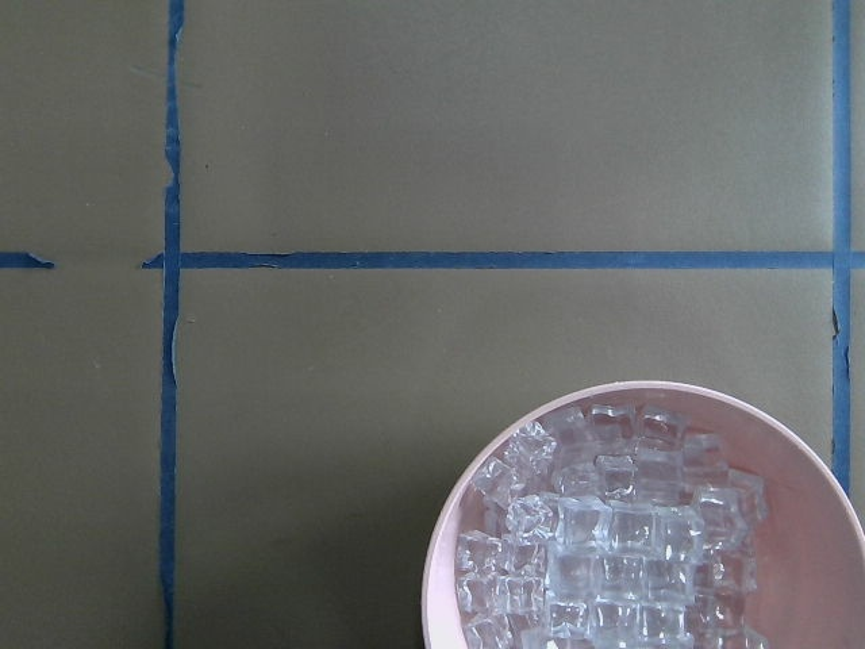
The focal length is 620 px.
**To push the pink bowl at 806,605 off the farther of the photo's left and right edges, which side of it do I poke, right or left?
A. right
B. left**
A

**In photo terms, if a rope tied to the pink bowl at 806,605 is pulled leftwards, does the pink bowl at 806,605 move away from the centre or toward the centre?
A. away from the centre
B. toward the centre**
B

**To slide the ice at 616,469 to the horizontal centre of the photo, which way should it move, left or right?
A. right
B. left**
B

